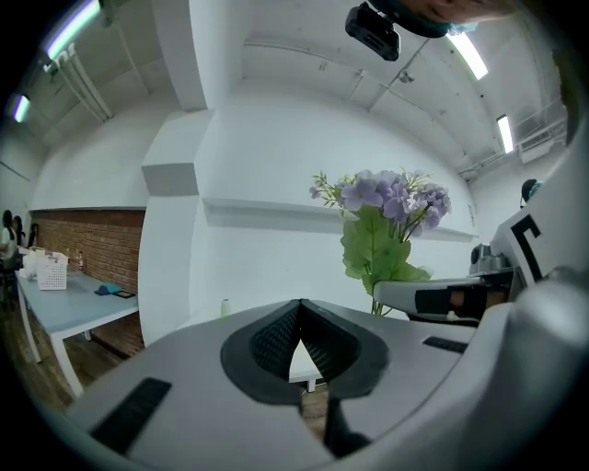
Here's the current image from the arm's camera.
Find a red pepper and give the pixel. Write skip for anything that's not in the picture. skip
